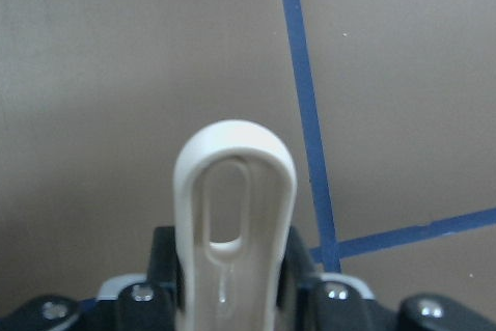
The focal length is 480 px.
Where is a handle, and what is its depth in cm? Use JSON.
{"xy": [224, 321], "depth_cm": 16.5}
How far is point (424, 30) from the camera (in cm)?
26.9
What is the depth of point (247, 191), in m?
0.146
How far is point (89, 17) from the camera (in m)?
0.249
